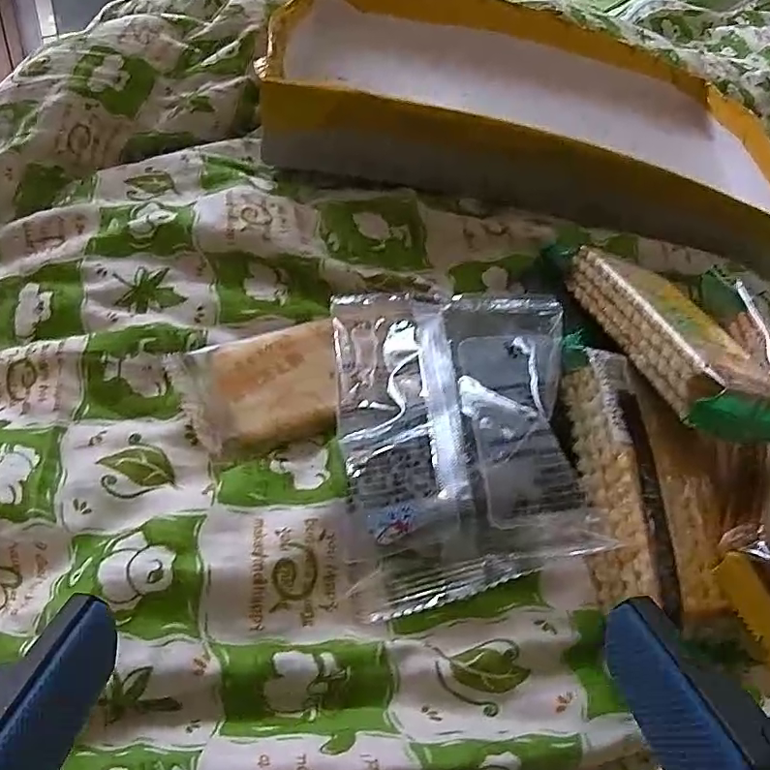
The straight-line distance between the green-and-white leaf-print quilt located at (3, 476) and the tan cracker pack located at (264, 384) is 8.8 centimetres.
